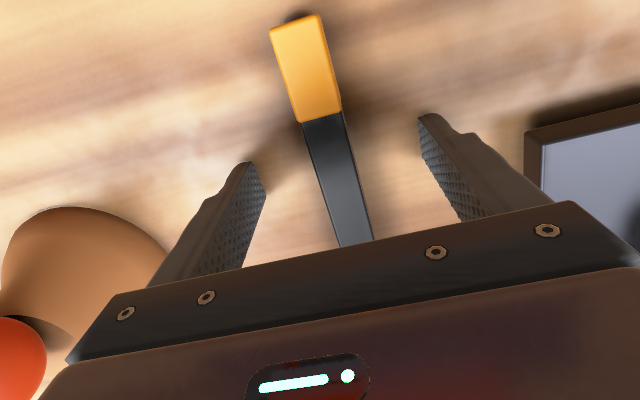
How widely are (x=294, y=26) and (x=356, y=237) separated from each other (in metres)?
0.11

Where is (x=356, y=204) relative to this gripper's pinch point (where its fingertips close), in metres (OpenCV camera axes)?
(0.010, 0.024, -0.011)

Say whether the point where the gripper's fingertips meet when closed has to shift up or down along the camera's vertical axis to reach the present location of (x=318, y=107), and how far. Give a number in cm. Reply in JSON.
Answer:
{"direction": "up", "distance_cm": 1.9}

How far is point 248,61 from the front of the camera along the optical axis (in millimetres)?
161

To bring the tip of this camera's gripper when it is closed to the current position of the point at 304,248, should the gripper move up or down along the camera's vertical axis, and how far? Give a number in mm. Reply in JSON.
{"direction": "down", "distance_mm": 53}

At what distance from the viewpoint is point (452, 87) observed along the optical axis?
6.46 inches

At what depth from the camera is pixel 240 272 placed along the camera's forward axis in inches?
3.15

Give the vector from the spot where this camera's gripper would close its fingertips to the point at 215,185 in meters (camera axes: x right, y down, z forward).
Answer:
(-0.070, 0.014, 0.011)

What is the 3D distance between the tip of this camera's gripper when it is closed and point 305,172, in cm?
1.9

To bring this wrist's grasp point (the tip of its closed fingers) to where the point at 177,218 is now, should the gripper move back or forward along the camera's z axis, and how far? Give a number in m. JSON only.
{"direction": "forward", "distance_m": 0.023}

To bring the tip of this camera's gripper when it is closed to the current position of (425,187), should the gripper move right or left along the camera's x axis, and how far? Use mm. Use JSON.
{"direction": "right", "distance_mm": 51}

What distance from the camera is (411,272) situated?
6.4 centimetres

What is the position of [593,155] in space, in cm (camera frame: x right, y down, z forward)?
(12.2, -2.0, 15.1)

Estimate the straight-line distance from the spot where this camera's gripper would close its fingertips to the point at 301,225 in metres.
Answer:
0.05

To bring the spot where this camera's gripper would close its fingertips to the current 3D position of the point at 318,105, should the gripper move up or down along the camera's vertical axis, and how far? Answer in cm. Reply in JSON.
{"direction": "up", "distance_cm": 1.9}

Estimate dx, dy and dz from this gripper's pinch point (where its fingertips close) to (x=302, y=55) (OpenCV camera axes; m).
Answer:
(-0.016, -0.037, -0.046)

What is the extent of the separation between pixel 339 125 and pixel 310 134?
1.4 centimetres

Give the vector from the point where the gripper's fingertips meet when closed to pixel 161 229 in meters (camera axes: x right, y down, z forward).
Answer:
(-0.109, 0.041, 0.028)

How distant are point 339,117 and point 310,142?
0.02 meters

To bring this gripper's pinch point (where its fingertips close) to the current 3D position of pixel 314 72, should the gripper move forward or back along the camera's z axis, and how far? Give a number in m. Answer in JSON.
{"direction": "back", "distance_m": 0.043}
